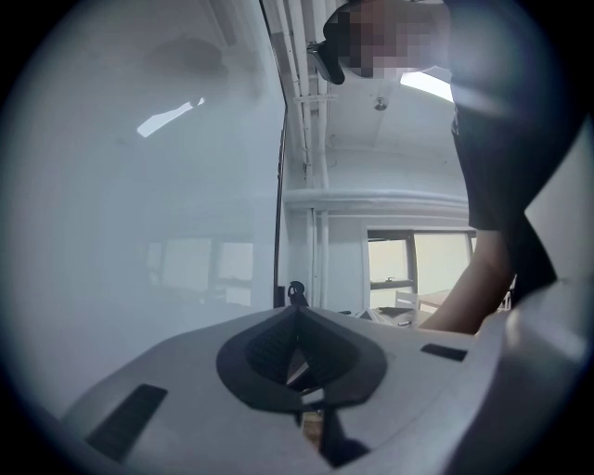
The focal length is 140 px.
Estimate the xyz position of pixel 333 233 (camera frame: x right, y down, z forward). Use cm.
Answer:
(53.7, -6.5, 204.0)

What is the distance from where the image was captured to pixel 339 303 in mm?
1807

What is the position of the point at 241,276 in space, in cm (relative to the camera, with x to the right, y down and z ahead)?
(-6.3, 4.3, 14.9)

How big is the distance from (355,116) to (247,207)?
2573 millimetres

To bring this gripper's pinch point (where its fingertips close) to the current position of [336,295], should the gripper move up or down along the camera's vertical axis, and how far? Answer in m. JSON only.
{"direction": "down", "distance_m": 0.755}

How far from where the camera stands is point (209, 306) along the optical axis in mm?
94

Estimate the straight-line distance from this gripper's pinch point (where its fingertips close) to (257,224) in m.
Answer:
0.13

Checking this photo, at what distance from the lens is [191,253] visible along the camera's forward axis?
82mm

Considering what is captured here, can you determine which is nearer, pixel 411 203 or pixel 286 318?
pixel 286 318

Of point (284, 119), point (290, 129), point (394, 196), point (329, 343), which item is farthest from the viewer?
point (290, 129)

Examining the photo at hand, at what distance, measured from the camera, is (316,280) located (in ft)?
5.77

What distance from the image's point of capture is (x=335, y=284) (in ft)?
6.14

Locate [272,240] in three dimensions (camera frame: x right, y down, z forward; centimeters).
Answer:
(-4.8, 0.6, 26.4)

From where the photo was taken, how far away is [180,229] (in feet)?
0.24

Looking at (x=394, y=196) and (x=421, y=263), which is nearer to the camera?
(x=394, y=196)

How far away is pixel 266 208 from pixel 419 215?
269.8cm

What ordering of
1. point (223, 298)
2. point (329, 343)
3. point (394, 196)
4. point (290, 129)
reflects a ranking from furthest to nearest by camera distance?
point (290, 129) → point (394, 196) → point (223, 298) → point (329, 343)

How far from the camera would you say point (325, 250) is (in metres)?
1.83

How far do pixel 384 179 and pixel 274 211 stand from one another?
7.833 feet

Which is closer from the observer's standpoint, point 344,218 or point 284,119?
point 284,119

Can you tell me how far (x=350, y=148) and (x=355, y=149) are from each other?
0.10 m

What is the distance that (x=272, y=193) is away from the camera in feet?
0.87

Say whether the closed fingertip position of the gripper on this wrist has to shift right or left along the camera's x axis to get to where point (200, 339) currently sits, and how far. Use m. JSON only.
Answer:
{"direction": "left", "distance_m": 0.056}

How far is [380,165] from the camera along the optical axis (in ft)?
6.65

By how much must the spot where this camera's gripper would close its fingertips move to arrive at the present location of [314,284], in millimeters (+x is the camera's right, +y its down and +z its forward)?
(206, 548, 1631)

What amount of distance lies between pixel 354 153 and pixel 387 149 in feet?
2.43

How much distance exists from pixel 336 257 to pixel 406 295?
115.4cm
